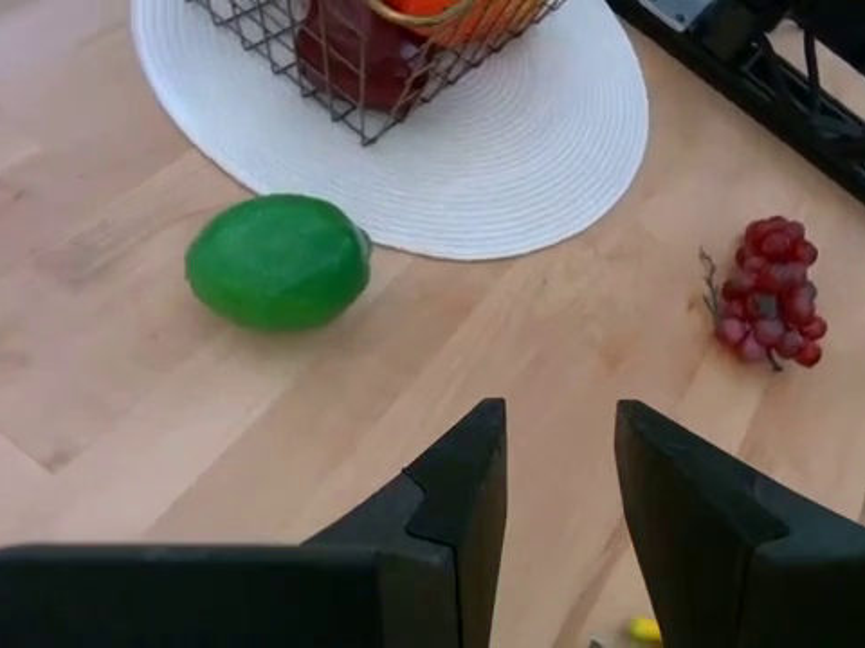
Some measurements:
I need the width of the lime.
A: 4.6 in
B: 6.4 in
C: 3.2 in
C
